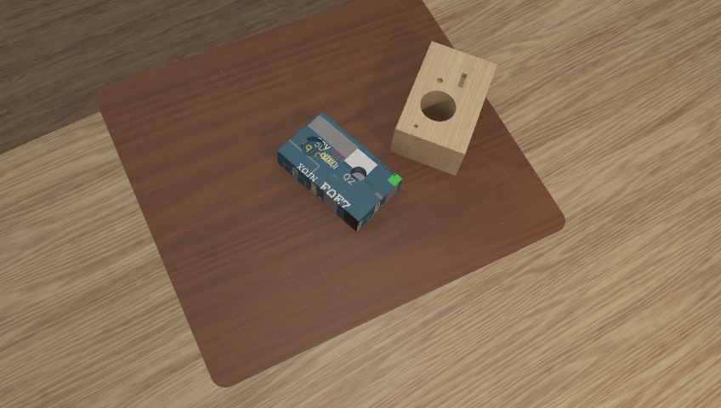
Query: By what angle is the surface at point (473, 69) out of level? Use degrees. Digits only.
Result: 0
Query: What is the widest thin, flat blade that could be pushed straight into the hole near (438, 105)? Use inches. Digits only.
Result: 1.3
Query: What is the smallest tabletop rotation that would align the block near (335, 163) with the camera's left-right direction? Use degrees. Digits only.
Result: 42
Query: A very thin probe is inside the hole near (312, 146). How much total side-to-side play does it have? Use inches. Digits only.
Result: 0.8
